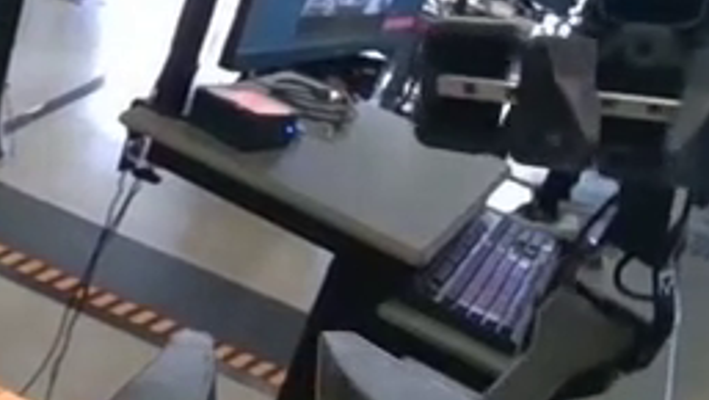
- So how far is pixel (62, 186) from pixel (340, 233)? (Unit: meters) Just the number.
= 2.32
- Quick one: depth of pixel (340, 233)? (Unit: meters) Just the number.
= 1.13
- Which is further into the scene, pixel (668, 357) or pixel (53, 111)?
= pixel (53, 111)
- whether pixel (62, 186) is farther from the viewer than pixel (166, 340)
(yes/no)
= Yes
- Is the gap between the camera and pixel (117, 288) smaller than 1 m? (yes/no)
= No
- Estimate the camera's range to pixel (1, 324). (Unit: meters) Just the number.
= 2.28
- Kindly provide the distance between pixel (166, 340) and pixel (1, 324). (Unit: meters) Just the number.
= 0.48
